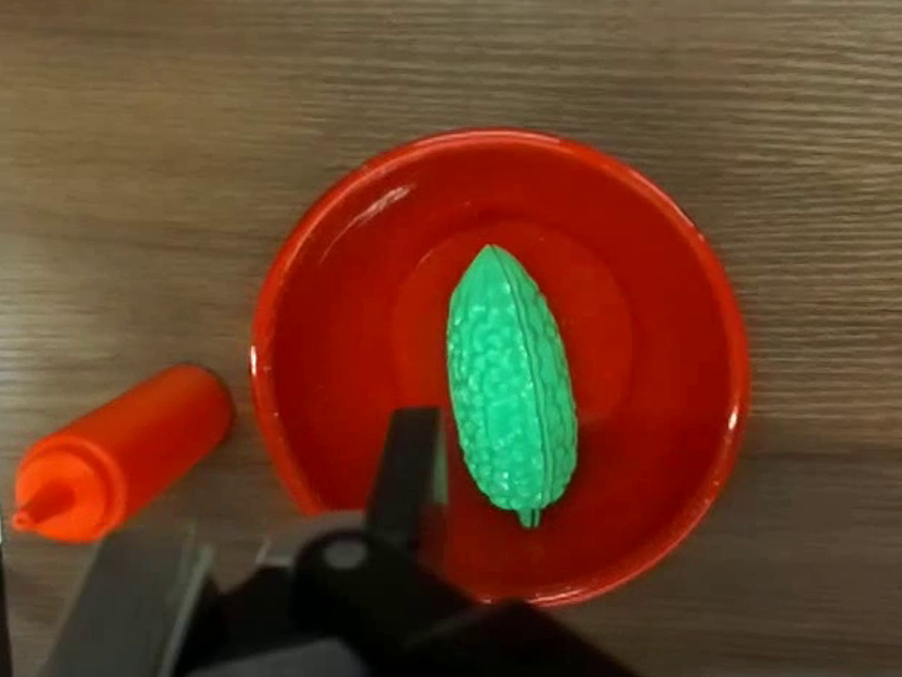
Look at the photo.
The red squeeze bottle width? Tell me briefly. Answer: Best guess: 3.4 cm.
How far from the camera would you say the red squeeze bottle is? Tell me briefly. Answer: Roughly 34.4 cm.
Estimate how far from the lens the bowl is. Tell me briefly. Answer: Roughly 37.0 cm from the viewpoint.
Length of the straight line joining the red squeeze bottle at x=145, y=438 and the bowl at x=669, y=350? Tell me briefly. Answer: Approximately 17.5 cm.
